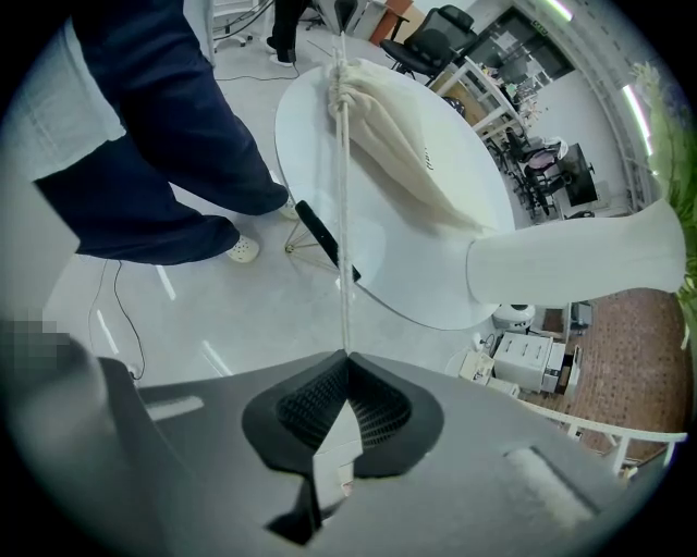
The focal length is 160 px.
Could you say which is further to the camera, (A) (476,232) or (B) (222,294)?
(B) (222,294)

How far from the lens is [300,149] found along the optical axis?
135 mm

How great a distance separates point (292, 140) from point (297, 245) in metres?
0.670

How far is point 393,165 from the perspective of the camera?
0.141 meters

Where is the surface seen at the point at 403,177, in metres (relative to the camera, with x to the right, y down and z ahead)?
(0.055, -0.091, 0.144)

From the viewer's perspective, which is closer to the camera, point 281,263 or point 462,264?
point 462,264

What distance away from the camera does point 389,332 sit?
91.1cm

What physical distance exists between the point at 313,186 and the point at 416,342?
1.107m

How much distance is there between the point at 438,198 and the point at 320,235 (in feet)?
0.409

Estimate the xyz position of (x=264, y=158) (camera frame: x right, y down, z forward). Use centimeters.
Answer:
(-44.6, -60.9, 73.0)

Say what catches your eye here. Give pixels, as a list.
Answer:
- drawstrings (344,196)

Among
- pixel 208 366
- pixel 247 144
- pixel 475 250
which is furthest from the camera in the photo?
pixel 208 366

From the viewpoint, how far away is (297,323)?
74.7 centimetres

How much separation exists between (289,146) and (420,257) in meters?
0.171

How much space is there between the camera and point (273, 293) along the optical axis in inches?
28.41

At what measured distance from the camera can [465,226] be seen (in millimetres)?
184

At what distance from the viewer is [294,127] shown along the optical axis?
0.127 meters

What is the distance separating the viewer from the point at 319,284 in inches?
31.42
